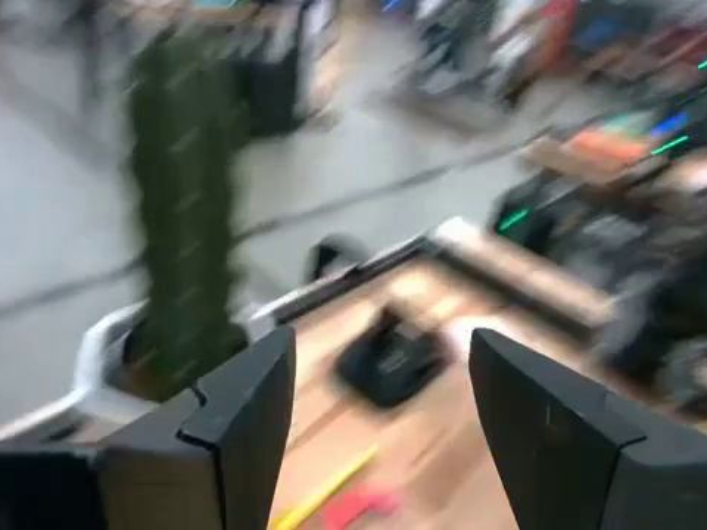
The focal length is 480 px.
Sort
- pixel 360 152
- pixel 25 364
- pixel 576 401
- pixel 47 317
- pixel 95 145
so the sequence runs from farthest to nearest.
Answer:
pixel 360 152
pixel 95 145
pixel 47 317
pixel 25 364
pixel 576 401

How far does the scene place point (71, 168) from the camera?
8.959ft

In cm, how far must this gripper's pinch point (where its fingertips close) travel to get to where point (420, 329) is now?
52.2

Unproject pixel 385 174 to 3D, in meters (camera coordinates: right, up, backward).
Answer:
(0.237, 0.680, -3.600)

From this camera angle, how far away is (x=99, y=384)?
1.052ft

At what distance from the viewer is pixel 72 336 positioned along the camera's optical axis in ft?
5.535

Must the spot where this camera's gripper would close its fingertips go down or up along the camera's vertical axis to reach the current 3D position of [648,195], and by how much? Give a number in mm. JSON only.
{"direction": "up", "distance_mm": 246}

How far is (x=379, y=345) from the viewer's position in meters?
0.602

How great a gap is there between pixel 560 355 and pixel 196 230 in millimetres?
576

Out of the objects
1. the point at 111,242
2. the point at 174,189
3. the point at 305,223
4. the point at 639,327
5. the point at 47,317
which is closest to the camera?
the point at 174,189

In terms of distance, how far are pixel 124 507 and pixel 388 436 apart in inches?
19.38

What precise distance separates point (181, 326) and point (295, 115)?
3.764m

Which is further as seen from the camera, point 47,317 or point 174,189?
point 47,317

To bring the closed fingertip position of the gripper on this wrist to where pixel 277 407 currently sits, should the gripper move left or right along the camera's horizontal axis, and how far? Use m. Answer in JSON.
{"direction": "left", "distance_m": 0.023}

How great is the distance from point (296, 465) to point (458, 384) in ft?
0.776

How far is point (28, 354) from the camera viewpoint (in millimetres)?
1579

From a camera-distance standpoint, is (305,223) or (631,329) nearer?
(631,329)

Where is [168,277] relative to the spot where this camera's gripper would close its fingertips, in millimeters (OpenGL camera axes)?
(-126, 12, -190)

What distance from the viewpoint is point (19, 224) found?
217.4 centimetres

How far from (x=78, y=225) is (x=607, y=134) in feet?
7.876

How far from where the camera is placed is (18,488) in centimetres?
3.4

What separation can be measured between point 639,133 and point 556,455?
2.365 meters

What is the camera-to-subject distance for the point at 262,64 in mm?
3381

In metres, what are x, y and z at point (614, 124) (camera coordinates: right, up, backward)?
(1.167, 0.628, -2.132)

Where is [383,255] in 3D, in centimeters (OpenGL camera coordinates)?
(5.0, 1.6, -79.0)

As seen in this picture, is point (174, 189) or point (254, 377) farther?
point (174, 189)

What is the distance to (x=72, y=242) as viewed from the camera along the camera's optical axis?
214.4 cm
